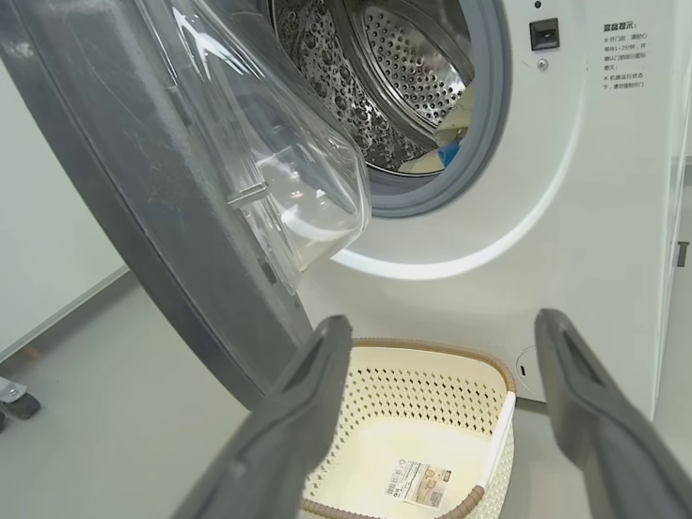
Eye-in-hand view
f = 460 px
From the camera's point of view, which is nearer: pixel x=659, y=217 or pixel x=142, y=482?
Pixel x=659, y=217.
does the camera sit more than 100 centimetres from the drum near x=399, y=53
Nope.
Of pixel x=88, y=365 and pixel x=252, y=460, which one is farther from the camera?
Pixel x=88, y=365.
